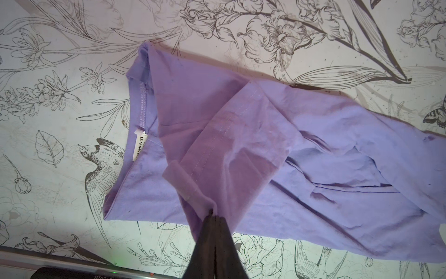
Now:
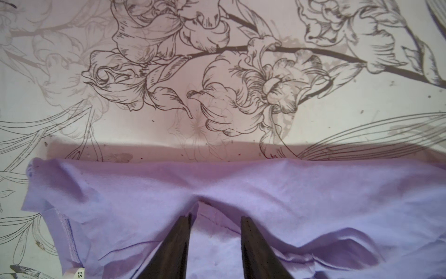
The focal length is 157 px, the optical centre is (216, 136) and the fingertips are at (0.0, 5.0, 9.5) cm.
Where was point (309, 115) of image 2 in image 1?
[300, 57]
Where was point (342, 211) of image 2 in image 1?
[314, 112]
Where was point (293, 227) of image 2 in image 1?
[291, 118]
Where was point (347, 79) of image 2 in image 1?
[318, 41]
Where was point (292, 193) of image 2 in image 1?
[289, 101]
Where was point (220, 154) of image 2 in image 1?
[251, 73]
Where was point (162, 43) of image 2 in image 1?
[228, 3]
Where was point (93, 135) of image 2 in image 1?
[178, 49]
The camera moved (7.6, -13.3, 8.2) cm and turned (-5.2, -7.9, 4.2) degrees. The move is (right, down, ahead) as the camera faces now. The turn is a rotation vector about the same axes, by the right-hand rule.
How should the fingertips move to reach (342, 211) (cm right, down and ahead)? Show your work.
In image 1: (314, 112)
Lens distortion: small
Without the rotation = (314, 112) rotated by (5.2, 7.9, -4.2) degrees = (347, 85)
Parallax in y = 85 − 211 = -126 px
Pixels from centre = 85 − 136 = -51 px
Depth = (focal length × move down − pixels from centre × move ahead) ÷ parallax = (157 × (-13.3) − (-51) × 8.2) ÷ (-126) = (-2088.1 − (-418.2)) ÷ (-126) = -1669.9 ÷ (-126) = 13.3 cm
Right of the camera ≈ 10.8 cm
Down from the camera ≈ 5.9 cm
From the fingertips = (right, down, depth) − fingertips = (10.8, 5.9, 13.3) − (0.0, 5.0, 9.5) = (10.8, 0.9, 3.8) cm
Would the fingertips close on that exact spot? no
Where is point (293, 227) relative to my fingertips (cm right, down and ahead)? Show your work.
In image 1: (291, 118)
Lens distortion: small
Without the rotation = (291, 118) rotated by (5.2, 7.9, -4.2) degrees = (319, 94)
Parallax in y = 94 − 227 = -133 px
Pixels from centre = 94 − 136 = -42 px
Depth = (focal length × move down − pixels from centre × move ahead) ÷ parallax = (157 × (-13.3) − (-42) × 8.2) ÷ (-133) = (-2088.1 − (-344.4)) ÷ (-133) = -1743.7 ÷ (-133) = 13.1 cm
Right of the camera ≈ 6.5 cm
Down from the camera ≈ 7.0 cm
From the fingertips = (right, down, depth) − fingertips = (6.5, 7.0, 13.1) − (0.0, 5.0, 9.5) = (6.5, 2.0, 3.6) cm
Would the fingertips close on that exact spot? no
